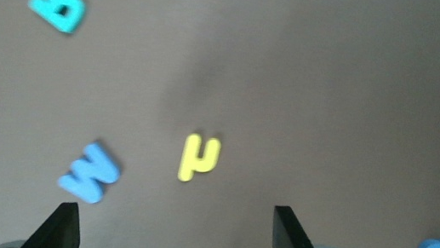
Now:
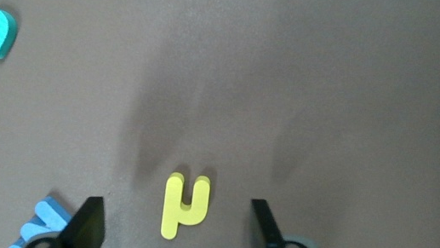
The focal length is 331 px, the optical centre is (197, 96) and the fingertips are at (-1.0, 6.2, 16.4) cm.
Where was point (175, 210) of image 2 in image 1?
[191, 161]
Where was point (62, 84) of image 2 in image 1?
[116, 58]
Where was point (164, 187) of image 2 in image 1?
[183, 143]
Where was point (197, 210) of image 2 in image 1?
[208, 161]
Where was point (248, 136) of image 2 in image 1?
[251, 112]
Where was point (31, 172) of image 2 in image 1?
[84, 122]
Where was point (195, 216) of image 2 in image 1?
[206, 165]
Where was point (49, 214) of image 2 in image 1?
[95, 155]
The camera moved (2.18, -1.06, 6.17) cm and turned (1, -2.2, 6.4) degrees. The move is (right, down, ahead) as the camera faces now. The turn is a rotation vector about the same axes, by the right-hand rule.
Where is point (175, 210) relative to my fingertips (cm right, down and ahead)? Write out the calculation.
Match in image 1: (191, 161)
Lens distortion: small
Corrected for the turn = (191, 161) rotated by (-1, 2.2, -6.4) degrees = (211, 167)
Parallax in y = 167 - 210 = -43 px
Pixels from centre = 167 - 96 = 71 px
Depth = (focal length · move down - pixels from centre · move ahead) / parallax = (331 · (-1.06) - 71 · 6.17) / (-43) = (-350.86 - 438.07) / (-43) = -788.93 / (-43) = 18.3 cm
Right of the camera = (x - centre x) · depth / focal length = (175 - 197) · 18.3 / 331 = -1.2 cm
Down from the camera = (y - centre y) · depth / focal length = (210 - 96) · 18.3 / 331 = 6.3 cm
Offset = (right, down, depth) - fingertips = (-1.2, 6.3, 18.3) - (-1.0, 6.2, 16.4) = (-0.2, 0.1, 1.9) cm
Between the fingers? no
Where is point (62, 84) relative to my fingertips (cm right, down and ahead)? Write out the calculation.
Match in image 1: (116, 58)
Lens distortion: small
Corrected for the turn = (116, 58) rotated by (-1, 2.2, -6.4) degrees = (126, 73)
Parallax in x = 126 - 62 = 64 px
Pixels from centre = 126 - 197 = -71 px
Depth = (focal length · move right - pixels from centre · move ahead) / parallax = (331 · 2.18 - (-71) · 6.17) / 64 = (721.58 - (-438.07)) / 64 = 1159.65 / 64 = 18.1 cm
Right of the camera = (x - centre x) · depth / focal length = (62 - 197) · 18.1 / 331 = -7.4 cm
Down from the camera = (y - centre y) · depth / focal length = (84 - 96) · 18.1 / 331 = -0.7 cm
Offset = (right, down, depth) - fingertips = (-7.4, -0.7, 18.1) - (-1.0, 6.2, 16.4) = (-6.4, -6.9, 1.7) cm
Between the fingers? no
